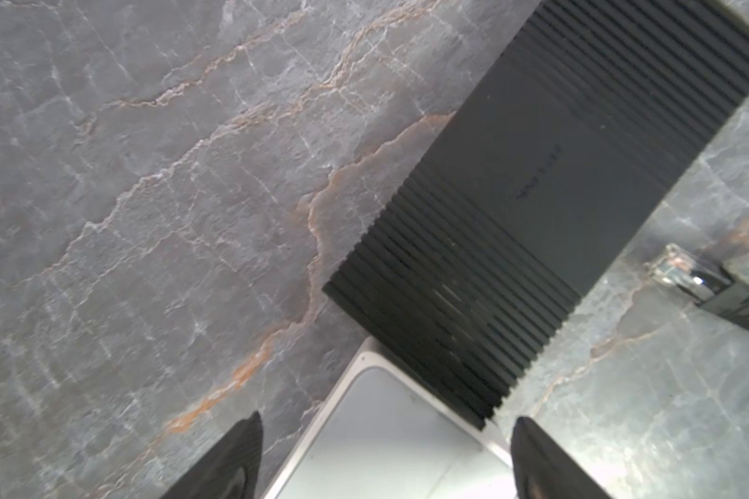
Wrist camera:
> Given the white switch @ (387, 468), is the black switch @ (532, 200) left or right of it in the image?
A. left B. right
B. right
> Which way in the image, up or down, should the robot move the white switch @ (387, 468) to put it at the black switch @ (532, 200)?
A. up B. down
A. up
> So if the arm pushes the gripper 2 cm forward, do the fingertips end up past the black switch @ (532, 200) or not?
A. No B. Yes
A. No
